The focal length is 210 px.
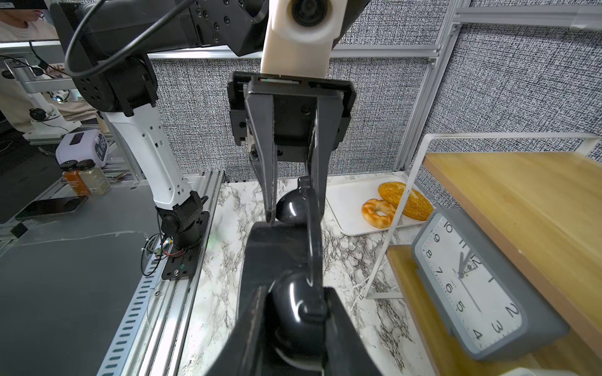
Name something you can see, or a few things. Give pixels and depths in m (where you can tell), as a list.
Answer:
- bread ring (378, 211)
- grey-blue clock (469, 280): 0.252 m
- white tray (345, 201): 0.707 m
- seeded roll (419, 206): 0.623 m

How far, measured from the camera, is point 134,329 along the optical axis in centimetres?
41.4

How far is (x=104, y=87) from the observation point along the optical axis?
0.305 m

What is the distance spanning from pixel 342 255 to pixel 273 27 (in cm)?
52.4

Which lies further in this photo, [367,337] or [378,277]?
[378,277]

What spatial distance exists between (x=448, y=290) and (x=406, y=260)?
74 mm

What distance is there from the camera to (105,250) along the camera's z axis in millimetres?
555

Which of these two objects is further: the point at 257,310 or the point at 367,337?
the point at 367,337

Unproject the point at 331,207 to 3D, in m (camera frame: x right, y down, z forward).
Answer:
(0.124, 0.076, 0.689)

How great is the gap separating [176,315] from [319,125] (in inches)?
18.95

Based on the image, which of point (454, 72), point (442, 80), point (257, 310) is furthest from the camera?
point (442, 80)

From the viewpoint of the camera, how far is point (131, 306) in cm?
44.7

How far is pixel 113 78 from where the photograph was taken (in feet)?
1.015

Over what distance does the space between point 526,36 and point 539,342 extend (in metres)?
0.603

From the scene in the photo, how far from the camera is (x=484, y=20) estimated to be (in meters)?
0.533

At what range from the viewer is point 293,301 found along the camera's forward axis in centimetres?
8.2

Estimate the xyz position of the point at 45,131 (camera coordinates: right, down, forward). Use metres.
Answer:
(-1.189, -0.228, 1.007)

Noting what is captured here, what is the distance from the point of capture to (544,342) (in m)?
0.197
